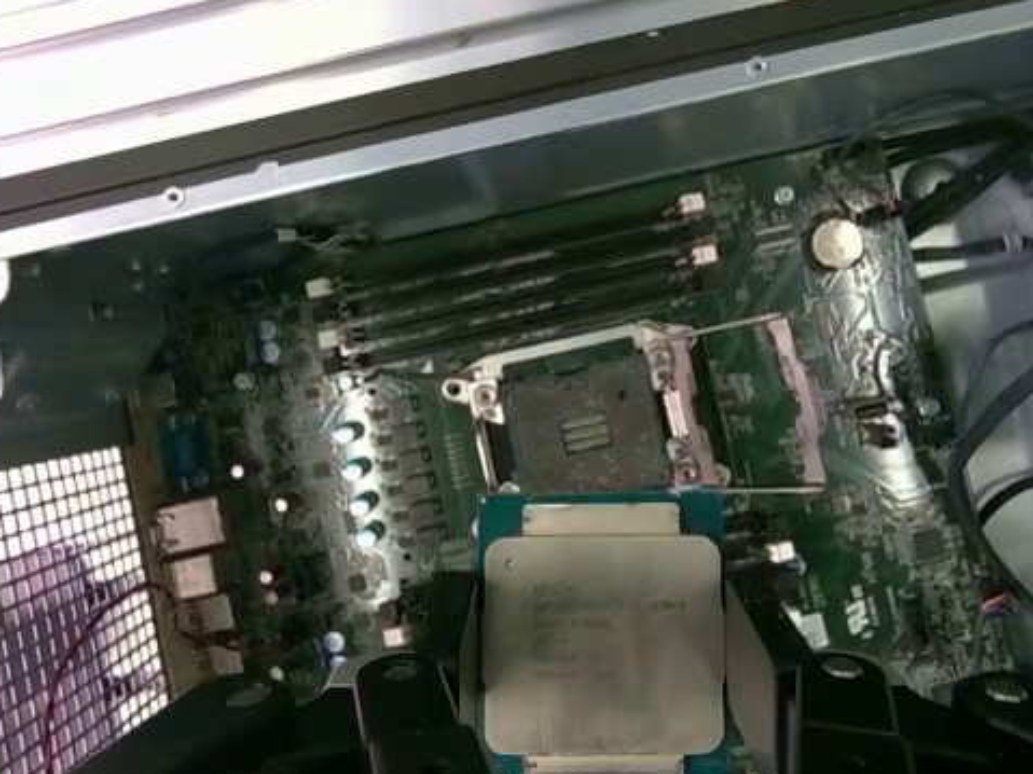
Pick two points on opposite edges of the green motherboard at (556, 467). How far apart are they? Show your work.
Physical size ~ 28.3 cm
Opposite edges: (222, 515), (946, 412)
Size in pixels = sqrt((946 - 222)**2 + (515 - 412)**2) = 731 px
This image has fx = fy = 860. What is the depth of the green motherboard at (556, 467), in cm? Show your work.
Depth = focal length * physical size / size in pixels = 860 * 28.3 / 731 = 33.3 cm
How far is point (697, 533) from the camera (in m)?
0.160
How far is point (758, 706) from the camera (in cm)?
12.5
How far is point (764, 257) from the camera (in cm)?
34.2
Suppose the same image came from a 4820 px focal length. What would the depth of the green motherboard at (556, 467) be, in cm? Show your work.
Depth = focal length * physical size / size in pixels = 4820 * 28.3 / 731 = 186.6 cm
